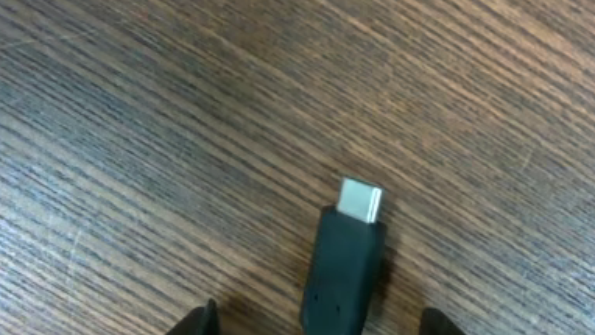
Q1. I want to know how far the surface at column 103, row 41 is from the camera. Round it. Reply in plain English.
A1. The depth of the surface at column 103, row 41 is 9 cm.

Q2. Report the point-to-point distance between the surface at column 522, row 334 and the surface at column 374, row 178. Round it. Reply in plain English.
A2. distance from the surface at column 522, row 334 to the surface at column 374, row 178 is roughly 4 cm

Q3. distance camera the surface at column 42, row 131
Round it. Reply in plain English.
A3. The surface at column 42, row 131 is at a depth of 10 cm.

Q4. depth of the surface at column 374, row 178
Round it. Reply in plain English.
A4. Measured from the camera, the surface at column 374, row 178 is 9 cm away.

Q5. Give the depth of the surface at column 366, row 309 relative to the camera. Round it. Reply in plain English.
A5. Looking through the camera, the surface at column 366, row 309 is about 10 cm away.

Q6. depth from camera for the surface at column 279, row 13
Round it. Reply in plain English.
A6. As far as I can tell, the surface at column 279, row 13 is 9 cm from the camera.

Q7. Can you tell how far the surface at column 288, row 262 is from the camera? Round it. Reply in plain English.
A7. Along the camera's viewing axis, the surface at column 288, row 262 is 10 cm out.

